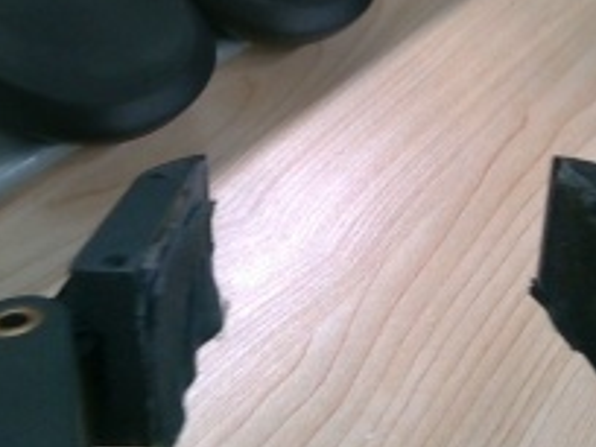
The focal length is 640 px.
Input: How far back from the lens is point 316,89? Tell me briefly.
Output: Point 316,89 sits about 275 mm away.
Input: How much extra depth does point 354,132 have over point 68,45? Tell me briefly.
Output: by 57 mm
Input: Which object, point 243,255 or point 18,322, has more distance to the camera? Tell me briefly.
Output: It would be point 243,255.
Input: distance camera point 36,273
Tell me briefly.
Output: Maybe 209 mm.
